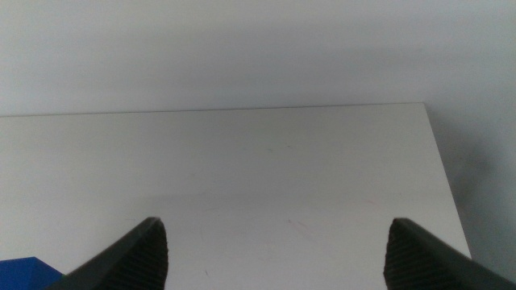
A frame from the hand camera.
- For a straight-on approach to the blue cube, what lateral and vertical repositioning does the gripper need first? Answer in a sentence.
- Before approaching the blue cube, the arm must first move 24.2 centimetres left and 17.6 centimetres down.
